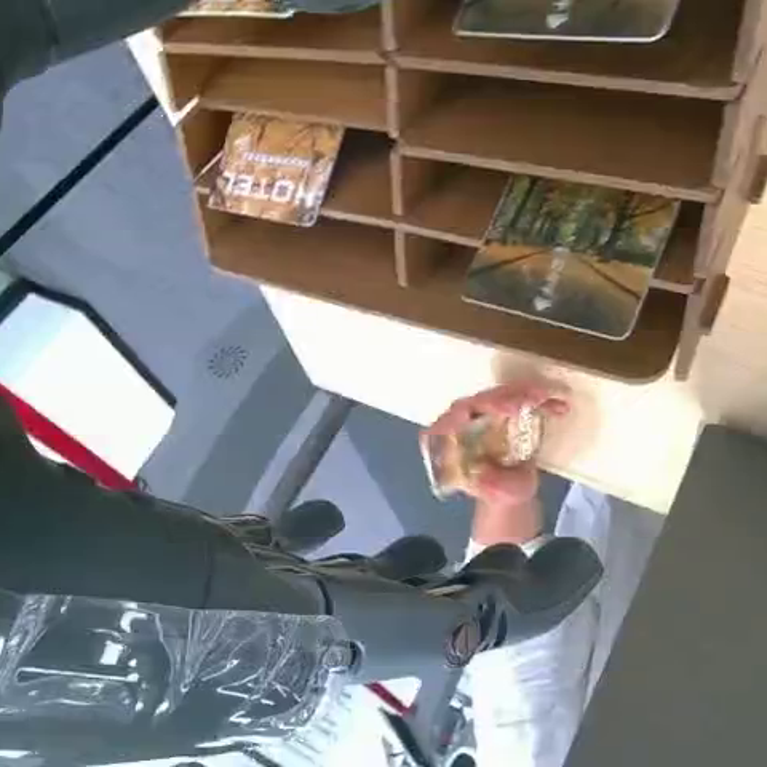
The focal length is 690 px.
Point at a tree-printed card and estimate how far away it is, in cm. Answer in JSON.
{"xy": [569, 251], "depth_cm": 19.9}
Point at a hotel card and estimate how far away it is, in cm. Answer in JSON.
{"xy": [274, 165], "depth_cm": 24.7}
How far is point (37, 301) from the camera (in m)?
2.792
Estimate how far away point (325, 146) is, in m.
0.239
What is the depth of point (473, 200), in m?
0.225
